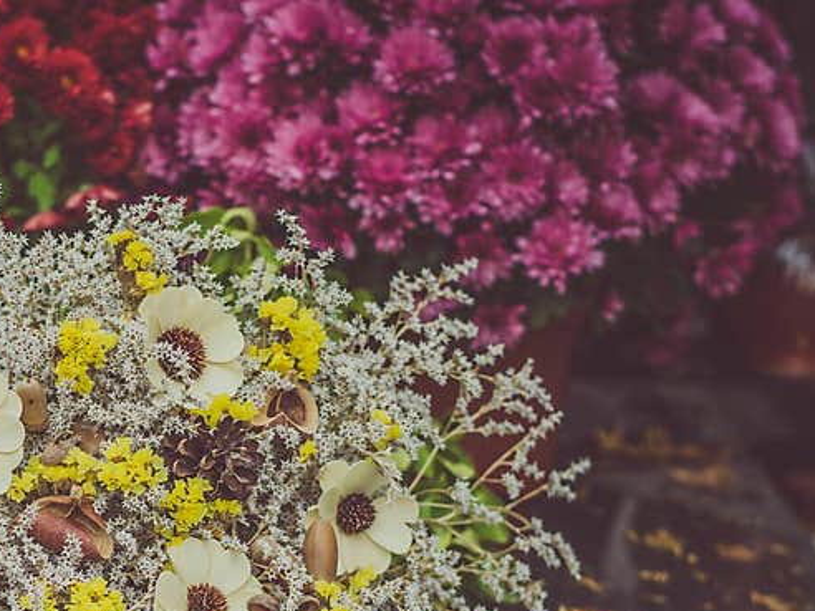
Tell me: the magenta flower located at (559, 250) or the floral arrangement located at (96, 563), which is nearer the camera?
The floral arrangement.

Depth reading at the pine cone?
1.03 m.

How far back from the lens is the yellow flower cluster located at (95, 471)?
0.99 m.

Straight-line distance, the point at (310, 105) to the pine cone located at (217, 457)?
0.37 m.

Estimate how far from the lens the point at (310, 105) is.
1.32 m.

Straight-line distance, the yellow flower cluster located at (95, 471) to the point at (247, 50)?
0.45 m.

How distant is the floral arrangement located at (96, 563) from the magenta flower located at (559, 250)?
0.45 m.

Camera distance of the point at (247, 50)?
1.34 m.

